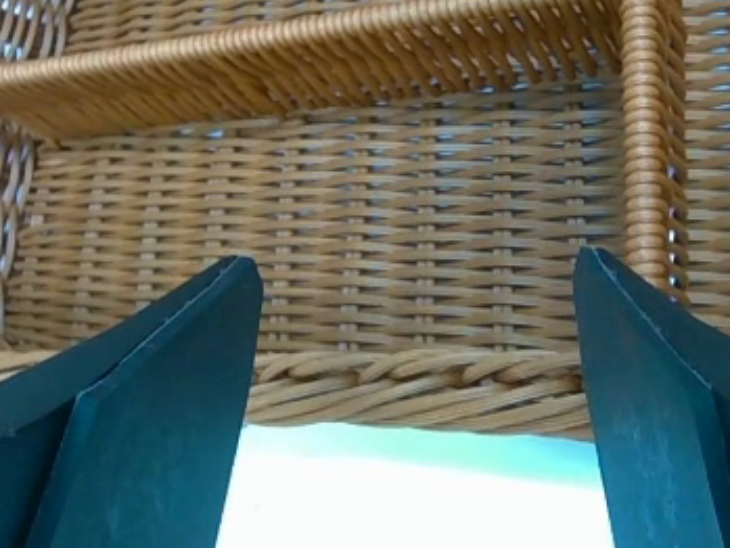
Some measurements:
jaw tip to the brown wicker divided tray at pixel x=400, y=387 distance:
47 millimetres.
